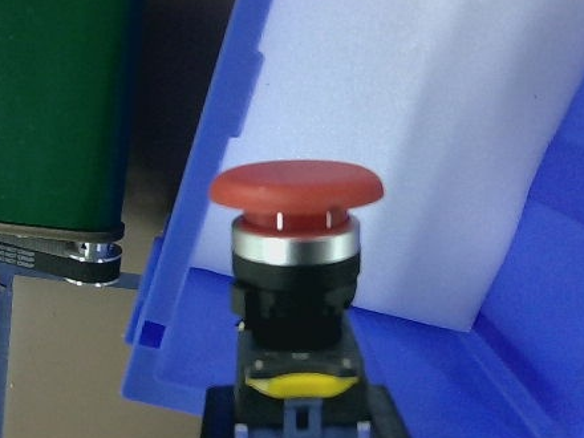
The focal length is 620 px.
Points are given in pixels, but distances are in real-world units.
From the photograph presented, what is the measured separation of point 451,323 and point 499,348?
0.108 ft

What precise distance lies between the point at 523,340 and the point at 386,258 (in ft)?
0.265

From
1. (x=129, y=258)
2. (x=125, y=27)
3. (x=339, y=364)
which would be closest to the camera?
(x=339, y=364)

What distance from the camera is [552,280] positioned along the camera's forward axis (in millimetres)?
318

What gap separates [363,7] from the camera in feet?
1.015

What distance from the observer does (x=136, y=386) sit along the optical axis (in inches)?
9.32

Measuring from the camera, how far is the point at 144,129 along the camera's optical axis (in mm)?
341

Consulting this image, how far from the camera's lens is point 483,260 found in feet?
1.181

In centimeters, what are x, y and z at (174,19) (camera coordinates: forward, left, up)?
(32.6, 6.3, 10.8)

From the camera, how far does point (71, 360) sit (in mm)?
382

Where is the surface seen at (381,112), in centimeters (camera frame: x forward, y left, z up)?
(32.7, -4.7, 5.6)

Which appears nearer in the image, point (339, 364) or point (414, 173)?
point (339, 364)

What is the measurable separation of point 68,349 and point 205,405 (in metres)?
0.272

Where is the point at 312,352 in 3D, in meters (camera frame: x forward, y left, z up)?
(0.139, -0.004, -0.030)

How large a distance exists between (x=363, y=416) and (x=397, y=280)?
22.9 cm

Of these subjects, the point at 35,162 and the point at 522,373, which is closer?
the point at 35,162

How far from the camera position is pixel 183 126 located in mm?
344

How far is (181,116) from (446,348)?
0.197m

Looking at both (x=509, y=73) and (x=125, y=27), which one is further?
(x=509, y=73)

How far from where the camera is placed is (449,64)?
1.063ft

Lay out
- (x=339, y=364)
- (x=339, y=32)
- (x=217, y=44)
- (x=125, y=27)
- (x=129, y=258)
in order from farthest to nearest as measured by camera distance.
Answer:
1. (x=129, y=258)
2. (x=217, y=44)
3. (x=339, y=32)
4. (x=125, y=27)
5. (x=339, y=364)

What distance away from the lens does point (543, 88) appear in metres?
0.333

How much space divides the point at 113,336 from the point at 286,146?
16.5cm
